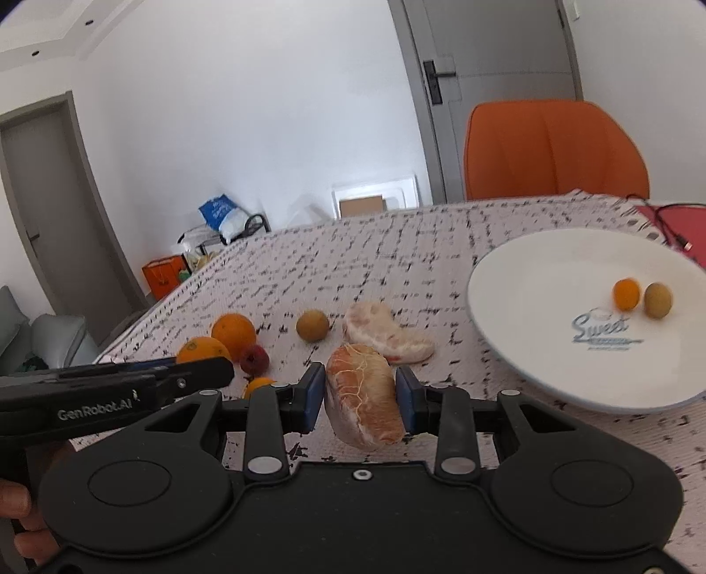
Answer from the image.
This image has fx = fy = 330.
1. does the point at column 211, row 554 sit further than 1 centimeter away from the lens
yes
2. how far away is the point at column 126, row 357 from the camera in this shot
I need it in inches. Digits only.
12.4
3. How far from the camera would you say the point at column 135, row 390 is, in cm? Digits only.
10.8
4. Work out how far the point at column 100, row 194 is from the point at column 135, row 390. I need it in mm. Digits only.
3030
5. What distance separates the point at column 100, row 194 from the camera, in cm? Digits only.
205.5
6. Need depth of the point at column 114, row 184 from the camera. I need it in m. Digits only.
2.035
